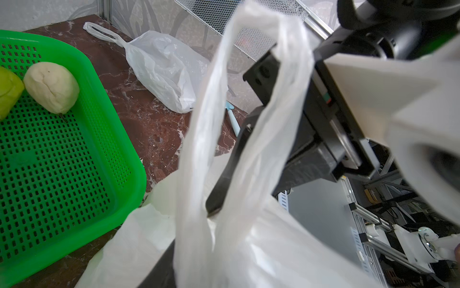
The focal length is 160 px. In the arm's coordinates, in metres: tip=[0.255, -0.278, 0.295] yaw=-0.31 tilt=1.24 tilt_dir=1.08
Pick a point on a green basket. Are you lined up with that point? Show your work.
Green basket: at (74, 174)
Going straight down, the gripper lands at: (154, 275)
Gap right in the image ~ -0.182 m
Gap up in the image ~ 0.134 m
Image right, in the arm's axes = (cos(yaw), sin(yaw)) = (cos(-0.31), sin(-0.31)) = (0.952, -0.305)
Image up, in the arm's axes = (-sin(yaw), cos(yaw)) = (0.305, 0.952)
Move = gap right * image right + gap up * image up = -0.182 * (0.952, -0.305) + 0.134 * (0.305, 0.952) = (-0.132, 0.183) m
Goal = tip + move = (0.255, -0.278) + (-0.132, 0.183) = (0.123, -0.095) m
Distance to move = sqrt((-0.132)**2 + 0.183**2) = 0.226 m
Lined up (within 0.02 m)? 0.226 >= 0.02, so no
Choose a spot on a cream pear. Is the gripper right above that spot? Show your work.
Cream pear: at (51, 87)
Going straight down, the gripper lands at: (154, 275)
Gap right in the image ~ -0.271 m
Gap up in the image ~ 0.253 m
Image right, in the arm's axes = (cos(yaw), sin(yaw)) = (cos(-0.31), sin(-0.31)) = (0.952, -0.305)
Image up, in the arm's axes = (-sin(yaw), cos(yaw)) = (0.305, 0.952)
Move = gap right * image right + gap up * image up = -0.271 * (0.952, -0.305) + 0.253 * (0.305, 0.952) = (-0.181, 0.324) m
Goal = tip + move = (0.255, -0.278) + (-0.181, 0.324) = (0.074, 0.046) m
Distance to move = sqrt((-0.181)**2 + 0.324**2) = 0.371 m
Lined up (within 0.02 m)? 0.371 >= 0.02, so no
